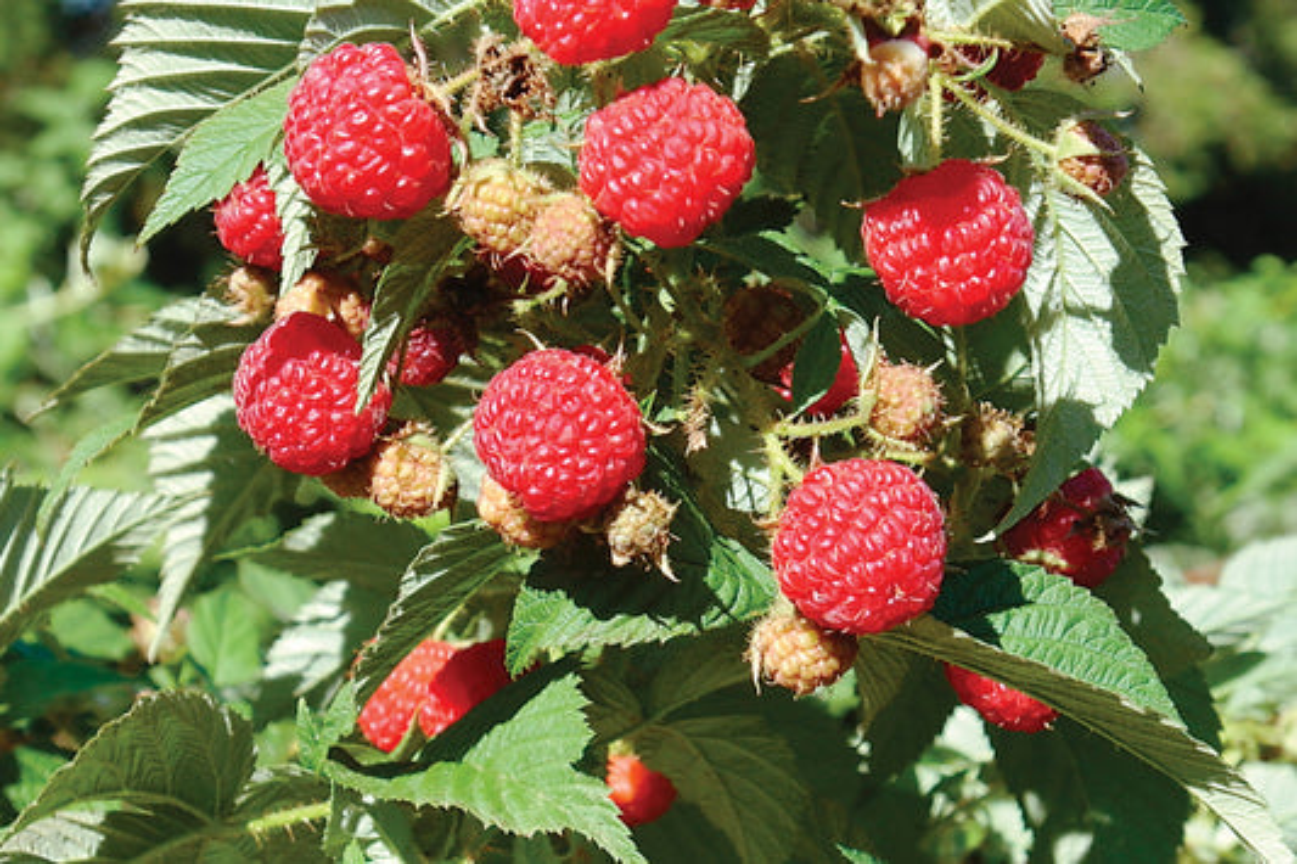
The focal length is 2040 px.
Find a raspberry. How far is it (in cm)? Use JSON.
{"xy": [366, 135], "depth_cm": 23.6}
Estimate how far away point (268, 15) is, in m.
0.27
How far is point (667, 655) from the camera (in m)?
0.29
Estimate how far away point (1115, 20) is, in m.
0.27
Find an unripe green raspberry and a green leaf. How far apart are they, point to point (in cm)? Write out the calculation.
Unripe green raspberry: at (799, 653), depth: about 24.6 cm
Green leaf: at (1093, 310), depth: about 27.0 cm
Offset in the image plane: about 5.9 cm
Depth offset = 27.0 - 24.6 = 2.4 cm
Total distance = sqrt(offset in the image plane^2 + depth offset^2) = sqrt(5.9^2 + 2.4^2) = 6.4 cm
